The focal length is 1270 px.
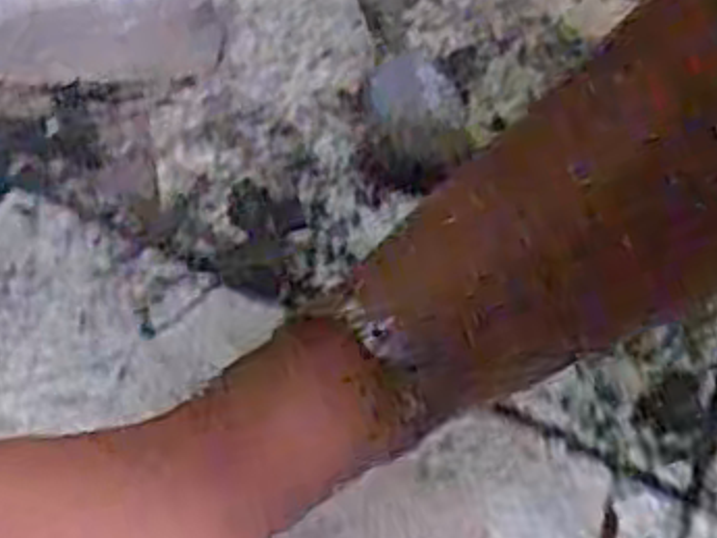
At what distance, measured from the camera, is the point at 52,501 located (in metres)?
0.354

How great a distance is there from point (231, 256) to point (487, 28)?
0.229 m

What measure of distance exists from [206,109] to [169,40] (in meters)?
0.039

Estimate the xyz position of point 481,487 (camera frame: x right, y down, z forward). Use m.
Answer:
(0.044, 0.082, 0.512)

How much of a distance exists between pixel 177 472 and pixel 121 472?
0.63 inches

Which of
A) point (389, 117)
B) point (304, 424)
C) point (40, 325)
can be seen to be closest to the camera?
point (304, 424)

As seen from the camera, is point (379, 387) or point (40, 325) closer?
point (379, 387)

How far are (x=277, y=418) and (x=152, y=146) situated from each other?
10.13 inches

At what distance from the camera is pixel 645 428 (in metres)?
0.550

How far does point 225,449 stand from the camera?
1.208 feet

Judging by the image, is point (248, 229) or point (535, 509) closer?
point (535, 509)

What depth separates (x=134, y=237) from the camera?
1.815 feet

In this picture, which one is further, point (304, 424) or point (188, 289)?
point (188, 289)

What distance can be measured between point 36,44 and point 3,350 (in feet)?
0.523

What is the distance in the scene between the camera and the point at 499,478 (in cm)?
51.6

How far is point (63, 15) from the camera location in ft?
1.880

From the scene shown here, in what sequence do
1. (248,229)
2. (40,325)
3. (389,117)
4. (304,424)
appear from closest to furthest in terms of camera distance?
(304,424) < (40,325) < (248,229) < (389,117)

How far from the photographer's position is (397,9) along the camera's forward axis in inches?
27.53

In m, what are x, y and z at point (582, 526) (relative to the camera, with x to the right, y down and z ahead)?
(0.081, 0.095, 0.512)

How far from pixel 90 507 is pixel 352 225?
0.254 meters

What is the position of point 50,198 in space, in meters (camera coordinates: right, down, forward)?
(-0.137, -0.031, 0.557)

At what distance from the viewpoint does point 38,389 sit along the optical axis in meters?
0.494

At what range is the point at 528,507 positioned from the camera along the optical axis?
20.13 inches
